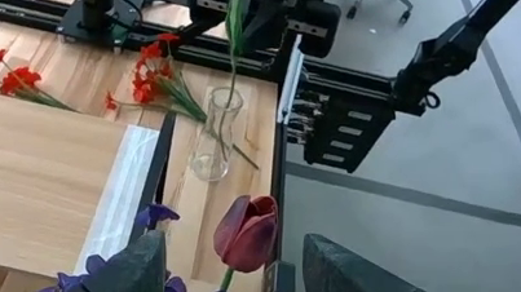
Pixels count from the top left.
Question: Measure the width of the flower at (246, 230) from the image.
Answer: 3.6 cm

